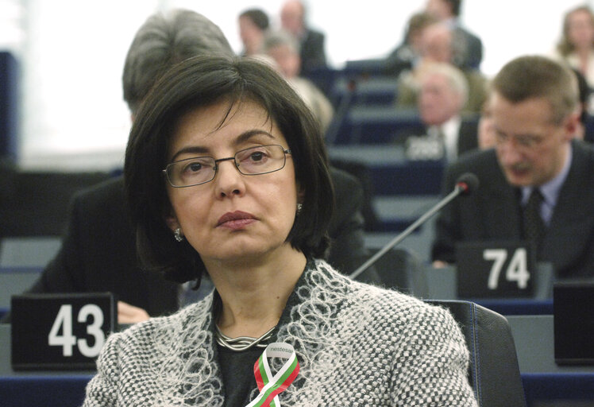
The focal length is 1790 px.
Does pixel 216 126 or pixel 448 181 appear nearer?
pixel 216 126

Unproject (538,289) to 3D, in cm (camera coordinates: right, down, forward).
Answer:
(61, 22, 451)

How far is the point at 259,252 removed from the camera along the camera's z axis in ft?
8.67

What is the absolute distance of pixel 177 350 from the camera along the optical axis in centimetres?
285

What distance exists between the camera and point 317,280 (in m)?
2.76

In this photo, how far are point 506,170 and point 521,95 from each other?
0.85ft

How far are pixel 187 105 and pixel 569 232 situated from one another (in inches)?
121

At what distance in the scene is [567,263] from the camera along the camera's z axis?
18.3ft

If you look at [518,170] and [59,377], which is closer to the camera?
[59,377]

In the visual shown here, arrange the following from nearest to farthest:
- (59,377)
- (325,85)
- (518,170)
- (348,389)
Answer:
(348,389) < (59,377) < (518,170) < (325,85)

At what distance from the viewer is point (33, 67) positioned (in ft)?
52.9

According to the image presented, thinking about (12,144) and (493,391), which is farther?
(12,144)

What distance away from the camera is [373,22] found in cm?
1796

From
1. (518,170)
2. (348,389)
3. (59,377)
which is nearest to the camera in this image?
(348,389)

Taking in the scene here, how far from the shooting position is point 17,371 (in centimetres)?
347

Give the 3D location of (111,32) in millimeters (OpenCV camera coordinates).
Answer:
(-1686, -1556, 16289)

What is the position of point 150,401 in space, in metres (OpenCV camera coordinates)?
(-0.22, 0.30, 2.71)

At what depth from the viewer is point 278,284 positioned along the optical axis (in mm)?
2771

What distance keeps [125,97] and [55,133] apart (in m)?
12.2

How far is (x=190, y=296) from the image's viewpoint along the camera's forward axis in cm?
452

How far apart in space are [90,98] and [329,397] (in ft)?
45.5

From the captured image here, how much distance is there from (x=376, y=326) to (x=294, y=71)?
9.17 meters

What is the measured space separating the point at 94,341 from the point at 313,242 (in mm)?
724
